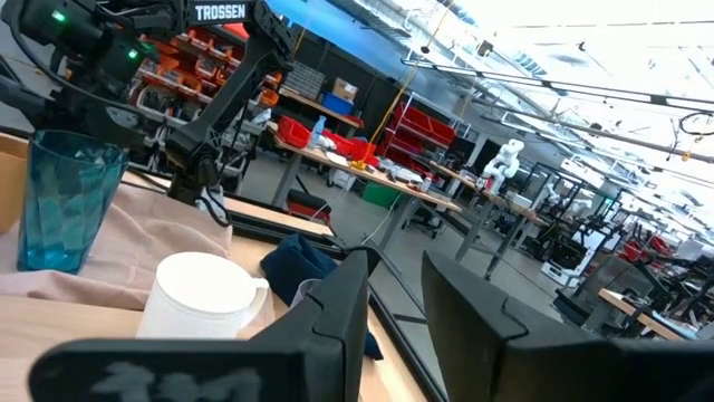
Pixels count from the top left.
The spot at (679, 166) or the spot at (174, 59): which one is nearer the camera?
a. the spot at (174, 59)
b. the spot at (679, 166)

a. the spot at (174, 59)

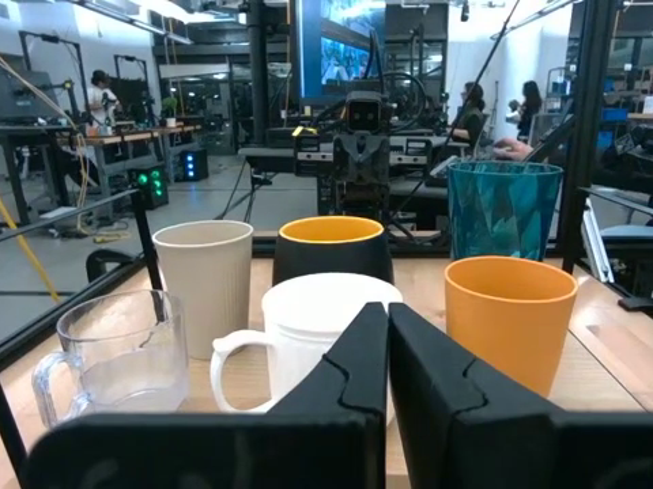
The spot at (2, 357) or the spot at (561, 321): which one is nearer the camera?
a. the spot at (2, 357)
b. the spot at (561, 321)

b. the spot at (561, 321)

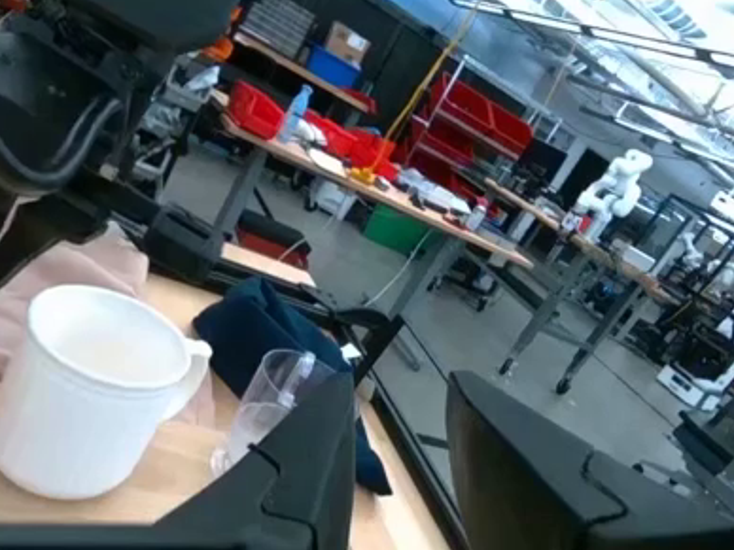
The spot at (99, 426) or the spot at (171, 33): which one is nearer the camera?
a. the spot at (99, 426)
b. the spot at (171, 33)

b. the spot at (171, 33)

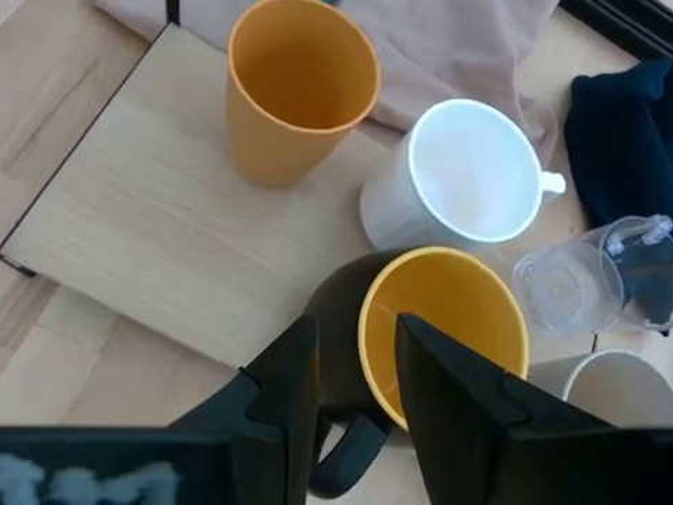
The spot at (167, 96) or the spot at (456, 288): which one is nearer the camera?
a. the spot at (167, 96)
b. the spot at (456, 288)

b. the spot at (456, 288)

